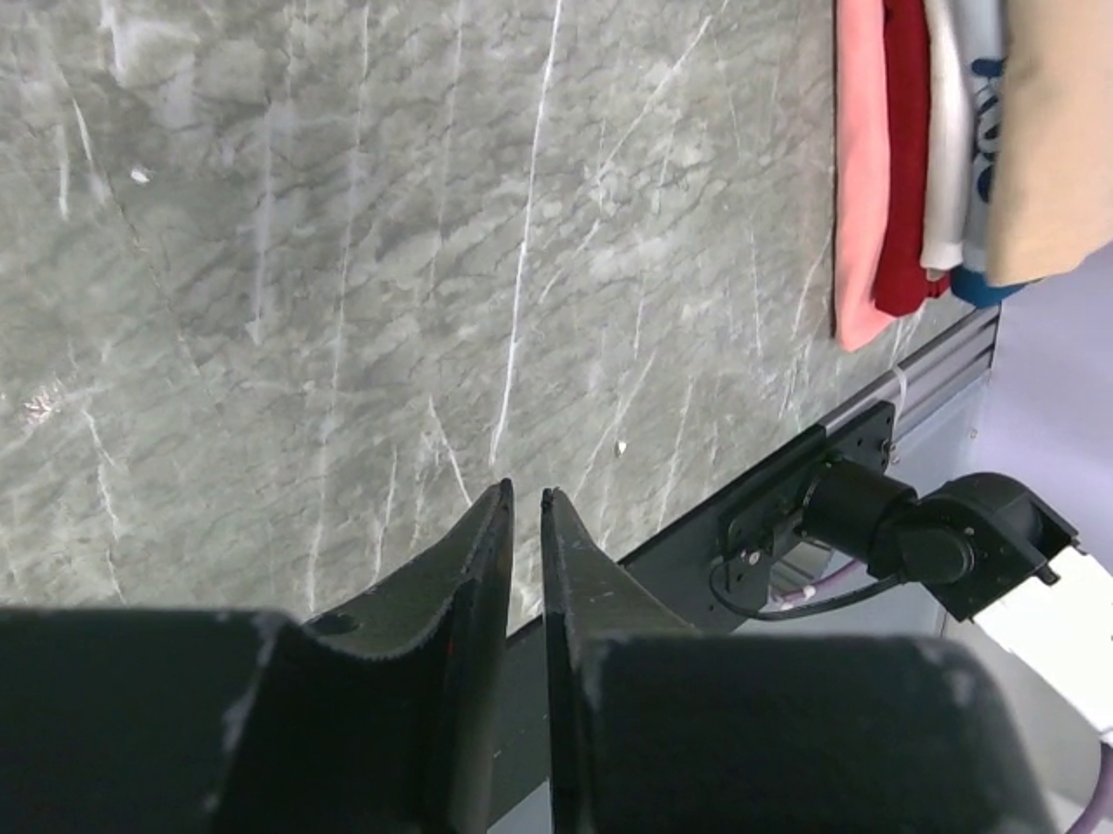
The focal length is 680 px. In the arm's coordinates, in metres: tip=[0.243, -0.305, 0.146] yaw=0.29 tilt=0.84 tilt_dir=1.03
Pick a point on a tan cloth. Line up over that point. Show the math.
Tan cloth: pixel (1053, 178)
Going straight down, the gripper lands at: (307, 368)
Error right in the picture ≈ 0.318 m
Error up in the picture ≈ 0.068 m
Picture right, in the arm's axes = (cos(yaw), sin(yaw)) = (cos(0.29), sin(0.29)) = (0.958, 0.286)
Picture up, in the arm's axes = (-sin(yaw), cos(yaw)) = (-0.286, 0.958)
Move = error right × picture right + error up × picture up = 0.318 × (0.958, 0.286) + 0.068 × (-0.286, 0.958) = (0.285, 0.156) m
Target = tip + move = (0.243, -0.305) + (0.285, 0.156) = (0.528, -0.149) m
Distance to move = √(0.285² + 0.156²) = 0.325 m
Lined up before moving (within 0.02 m)? 0.325 ≥ 0.02, so no
